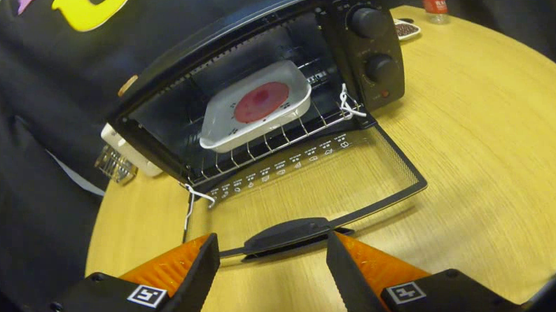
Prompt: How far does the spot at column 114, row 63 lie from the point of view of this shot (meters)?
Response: 0.504 m.

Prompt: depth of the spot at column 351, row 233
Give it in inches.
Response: 7.6 in.

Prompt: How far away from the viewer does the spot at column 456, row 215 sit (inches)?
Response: 6.1 in.

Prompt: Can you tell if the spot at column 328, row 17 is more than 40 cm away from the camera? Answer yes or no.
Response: No.

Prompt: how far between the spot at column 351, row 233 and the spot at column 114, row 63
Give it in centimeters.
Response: 77.6 cm.

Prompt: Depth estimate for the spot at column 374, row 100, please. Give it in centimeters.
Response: 24.6 cm.

